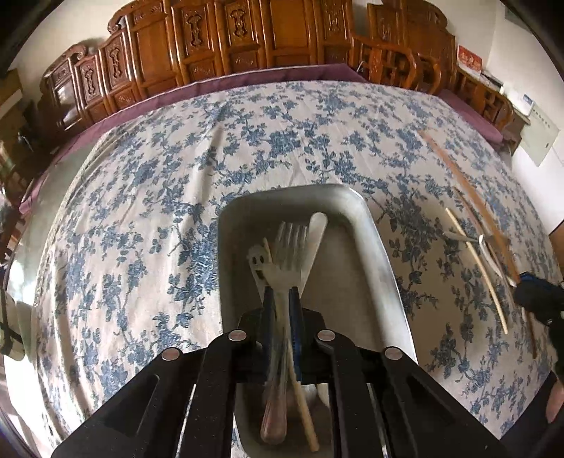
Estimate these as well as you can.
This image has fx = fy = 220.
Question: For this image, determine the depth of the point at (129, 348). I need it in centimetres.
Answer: 16.1 cm

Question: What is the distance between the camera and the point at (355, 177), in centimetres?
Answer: 26.0 cm

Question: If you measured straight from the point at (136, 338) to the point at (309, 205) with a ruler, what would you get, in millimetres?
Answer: 220 mm

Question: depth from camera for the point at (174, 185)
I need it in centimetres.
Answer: 26.8 cm

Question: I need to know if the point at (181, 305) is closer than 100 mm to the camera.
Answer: no

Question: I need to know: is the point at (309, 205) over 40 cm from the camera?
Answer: no

